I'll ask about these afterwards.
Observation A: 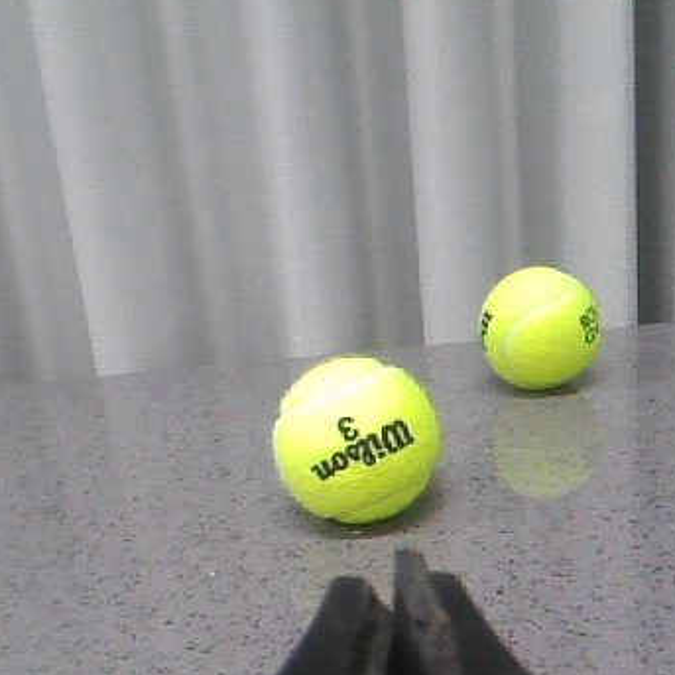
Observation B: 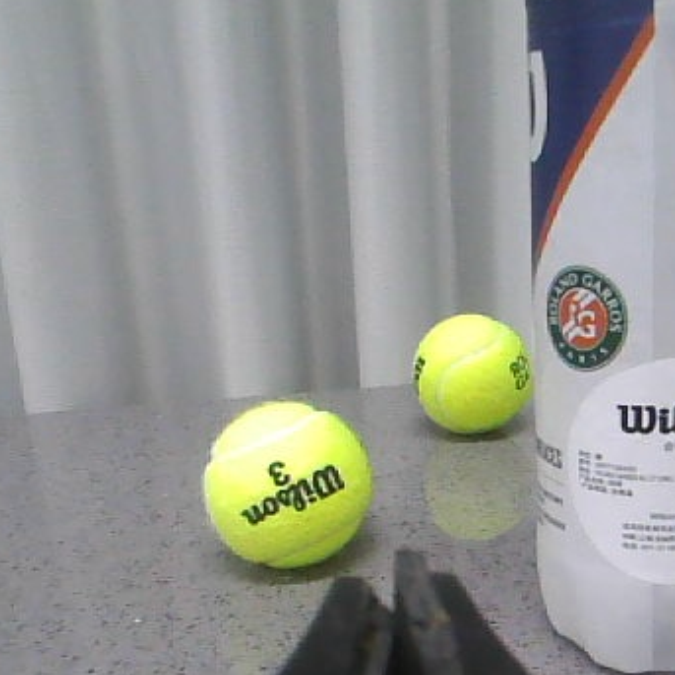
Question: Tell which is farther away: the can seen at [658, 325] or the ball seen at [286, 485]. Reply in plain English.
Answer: My answer is the ball.

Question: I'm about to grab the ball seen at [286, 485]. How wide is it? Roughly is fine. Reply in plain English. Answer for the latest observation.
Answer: I'd say 7 cm.

